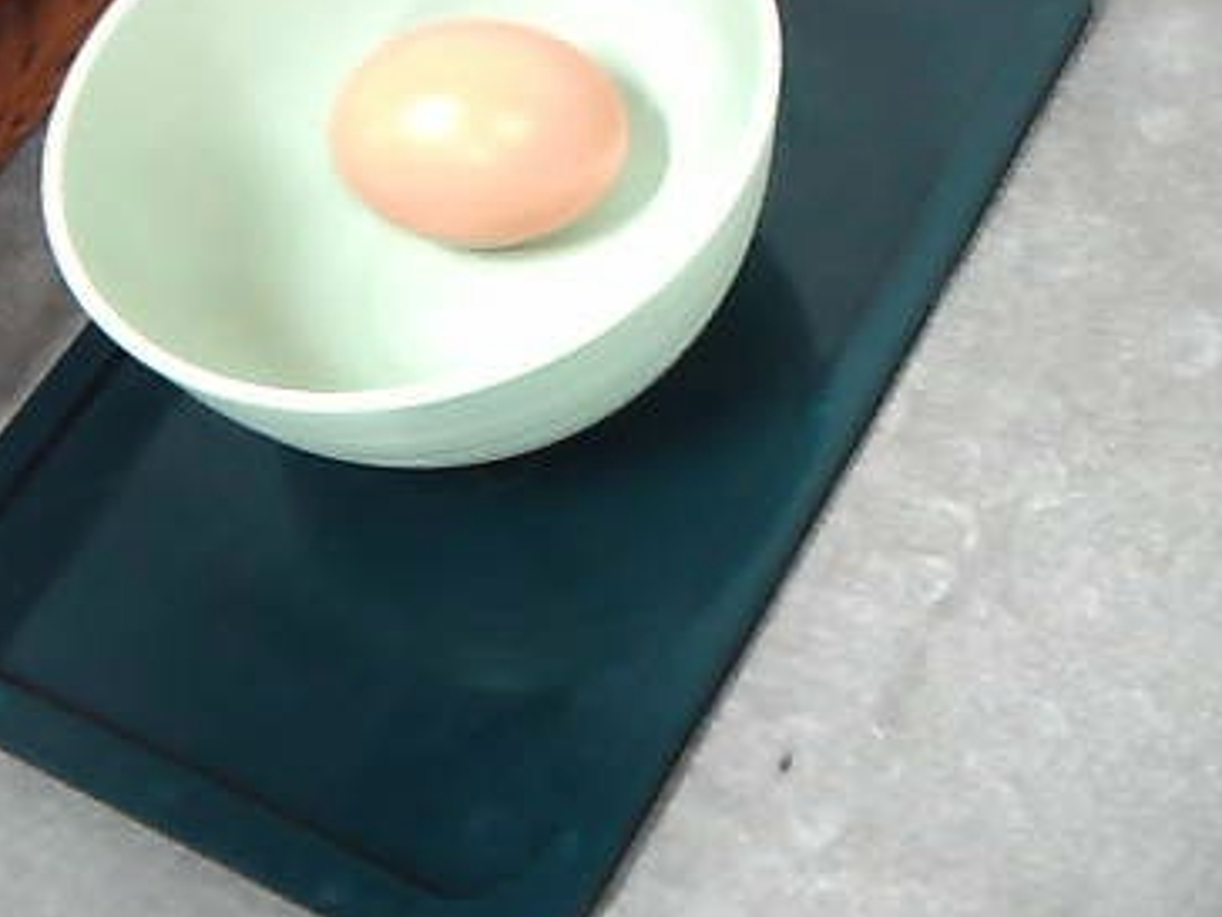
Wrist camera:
Test: the egg seen at (481, 129) width greater than 1.1 inches? Reply YES or NO.
=> YES
Give me the direct distance from the bowl seen at (213, 240) to the tray seen at (407, 693). In inches, please.
=> Best guess: 3.8 inches.
